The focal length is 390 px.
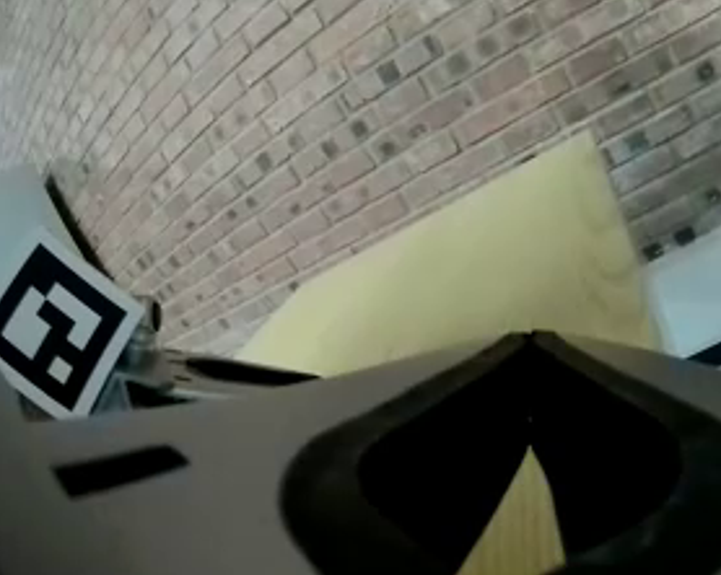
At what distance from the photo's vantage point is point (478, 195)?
52.5 centimetres

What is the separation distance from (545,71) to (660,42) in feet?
0.721

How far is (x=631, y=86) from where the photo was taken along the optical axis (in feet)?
1.634

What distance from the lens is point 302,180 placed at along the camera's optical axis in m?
0.912

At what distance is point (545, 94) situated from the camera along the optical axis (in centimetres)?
57.7

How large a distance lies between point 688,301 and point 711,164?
31.5cm

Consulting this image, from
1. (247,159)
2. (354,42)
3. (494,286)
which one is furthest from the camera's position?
(247,159)

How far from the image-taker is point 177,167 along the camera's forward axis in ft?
3.515

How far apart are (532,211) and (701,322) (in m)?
0.660

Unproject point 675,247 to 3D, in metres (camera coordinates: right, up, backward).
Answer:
(0.627, 0.037, -0.636)

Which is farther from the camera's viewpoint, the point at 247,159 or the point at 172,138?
the point at 172,138

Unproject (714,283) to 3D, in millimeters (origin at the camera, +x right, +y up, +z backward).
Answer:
(710, -54, -615)

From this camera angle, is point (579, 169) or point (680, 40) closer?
point (579, 169)

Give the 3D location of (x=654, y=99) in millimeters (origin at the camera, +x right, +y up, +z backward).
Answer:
(501, 306, -491)

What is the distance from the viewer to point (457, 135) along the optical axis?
0.697 m

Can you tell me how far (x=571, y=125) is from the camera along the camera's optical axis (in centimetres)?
58.9

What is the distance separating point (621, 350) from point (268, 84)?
2.922 ft

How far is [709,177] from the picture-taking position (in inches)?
20.60

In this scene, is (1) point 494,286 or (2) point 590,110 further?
(2) point 590,110

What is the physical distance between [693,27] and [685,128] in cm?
19.5

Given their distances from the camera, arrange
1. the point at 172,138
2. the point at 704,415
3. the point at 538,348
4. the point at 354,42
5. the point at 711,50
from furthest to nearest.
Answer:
the point at 172,138
the point at 354,42
the point at 711,50
the point at 538,348
the point at 704,415

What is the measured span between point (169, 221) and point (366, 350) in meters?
1.033

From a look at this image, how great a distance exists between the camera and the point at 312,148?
2.802ft
